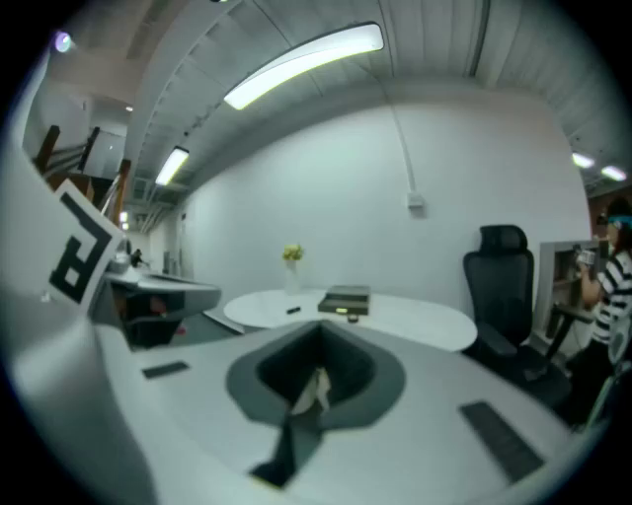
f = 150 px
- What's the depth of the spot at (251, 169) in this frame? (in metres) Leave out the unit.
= 1.4
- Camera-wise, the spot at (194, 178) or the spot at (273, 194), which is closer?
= spot at (273, 194)
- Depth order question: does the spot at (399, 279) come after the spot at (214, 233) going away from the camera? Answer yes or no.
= no
